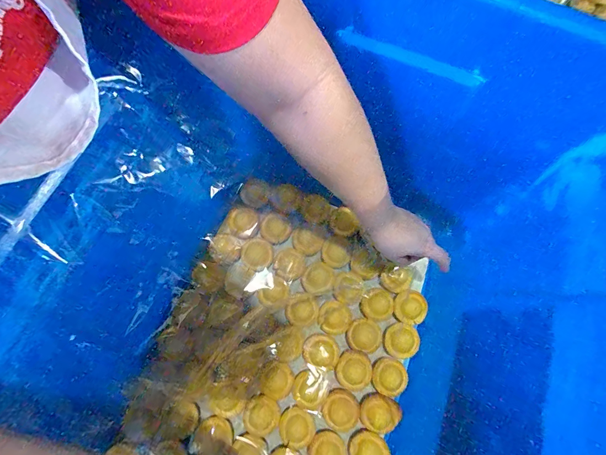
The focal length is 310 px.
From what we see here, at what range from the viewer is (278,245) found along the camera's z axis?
0.63 m

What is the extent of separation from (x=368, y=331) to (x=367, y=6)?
1.642 ft

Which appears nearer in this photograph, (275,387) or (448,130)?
(448,130)

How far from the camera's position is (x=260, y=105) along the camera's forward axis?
12.54 inches

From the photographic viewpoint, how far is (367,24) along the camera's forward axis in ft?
1.02

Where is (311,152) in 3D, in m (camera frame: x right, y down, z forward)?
(0.010, -0.086, 0.360)

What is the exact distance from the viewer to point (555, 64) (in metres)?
0.28

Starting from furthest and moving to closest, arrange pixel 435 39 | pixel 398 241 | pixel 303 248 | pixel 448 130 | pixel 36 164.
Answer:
pixel 303 248, pixel 398 241, pixel 448 130, pixel 435 39, pixel 36 164

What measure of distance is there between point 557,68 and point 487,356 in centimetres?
46.4

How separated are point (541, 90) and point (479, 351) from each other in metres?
0.44

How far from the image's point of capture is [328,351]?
0.58m

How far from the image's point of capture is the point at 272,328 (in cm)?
58.8

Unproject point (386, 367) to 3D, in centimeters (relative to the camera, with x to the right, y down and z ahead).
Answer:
(14.9, 25.0, 55.9)

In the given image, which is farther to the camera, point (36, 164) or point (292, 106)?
point (292, 106)

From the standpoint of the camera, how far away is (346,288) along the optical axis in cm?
61.2

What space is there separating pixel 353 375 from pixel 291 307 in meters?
0.16

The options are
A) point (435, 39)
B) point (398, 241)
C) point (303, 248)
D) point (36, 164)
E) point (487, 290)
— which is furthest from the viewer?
point (303, 248)

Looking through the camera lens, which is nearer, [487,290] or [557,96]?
[557,96]

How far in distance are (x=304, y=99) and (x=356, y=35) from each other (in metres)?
0.10

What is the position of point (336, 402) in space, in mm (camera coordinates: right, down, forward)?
(58, 303, 541)

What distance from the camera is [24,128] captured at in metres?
0.22

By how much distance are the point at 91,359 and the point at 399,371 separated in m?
0.48

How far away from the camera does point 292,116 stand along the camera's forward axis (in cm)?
32.2
